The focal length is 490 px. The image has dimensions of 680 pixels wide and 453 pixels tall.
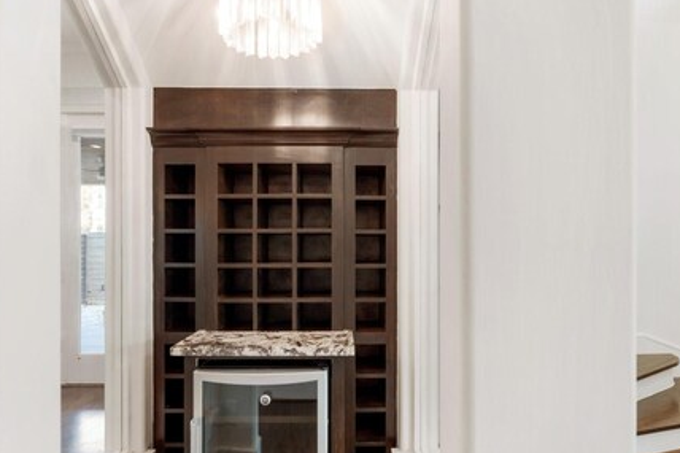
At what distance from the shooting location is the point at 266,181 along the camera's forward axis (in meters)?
2.72

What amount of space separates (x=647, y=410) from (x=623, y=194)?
108 inches

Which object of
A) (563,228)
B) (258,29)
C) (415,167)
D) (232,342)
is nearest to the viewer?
(563,228)

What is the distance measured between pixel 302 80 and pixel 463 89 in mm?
1863

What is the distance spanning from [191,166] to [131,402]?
1.19m

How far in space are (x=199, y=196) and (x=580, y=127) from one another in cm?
206

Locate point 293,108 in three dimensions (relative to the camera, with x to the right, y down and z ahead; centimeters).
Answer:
(-23, -58, 246)

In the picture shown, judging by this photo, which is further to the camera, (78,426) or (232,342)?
(78,426)

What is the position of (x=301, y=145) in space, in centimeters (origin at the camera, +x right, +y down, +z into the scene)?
(-19, -40, 248)

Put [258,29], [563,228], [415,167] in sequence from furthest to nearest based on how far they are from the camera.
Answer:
1. [415,167]
2. [258,29]
3. [563,228]

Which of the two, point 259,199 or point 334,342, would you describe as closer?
point 334,342

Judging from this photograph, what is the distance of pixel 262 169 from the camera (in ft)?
8.62

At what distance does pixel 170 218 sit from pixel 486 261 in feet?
7.12

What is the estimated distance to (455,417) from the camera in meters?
0.69

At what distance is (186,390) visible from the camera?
80.8 inches

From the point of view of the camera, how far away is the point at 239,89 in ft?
8.06

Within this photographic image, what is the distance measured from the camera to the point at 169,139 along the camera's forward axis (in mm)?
2469

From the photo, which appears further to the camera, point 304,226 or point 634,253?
point 304,226

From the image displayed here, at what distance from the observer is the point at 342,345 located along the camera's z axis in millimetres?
1998

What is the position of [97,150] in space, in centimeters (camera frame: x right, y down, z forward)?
(-193, -60, 398)

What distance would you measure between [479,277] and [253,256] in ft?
6.32

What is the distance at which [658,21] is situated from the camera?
12.3ft

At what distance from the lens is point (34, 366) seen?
24.9 inches
